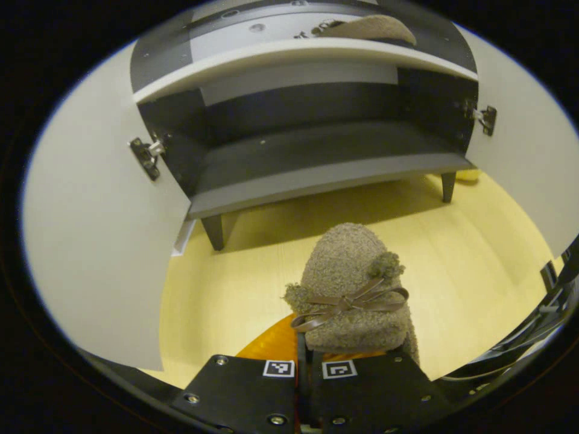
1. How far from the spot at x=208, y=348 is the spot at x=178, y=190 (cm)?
Roughly 25.6 centimeters in a straight line.
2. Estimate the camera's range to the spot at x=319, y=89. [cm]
Depth: 32.0 centimeters.
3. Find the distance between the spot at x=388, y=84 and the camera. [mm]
The depth is 293 millimeters.
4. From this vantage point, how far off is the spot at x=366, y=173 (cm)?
Around 23.7 centimeters.
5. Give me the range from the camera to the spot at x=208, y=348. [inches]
Approximately 7.7 inches.
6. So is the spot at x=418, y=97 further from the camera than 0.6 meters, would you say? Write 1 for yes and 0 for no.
0
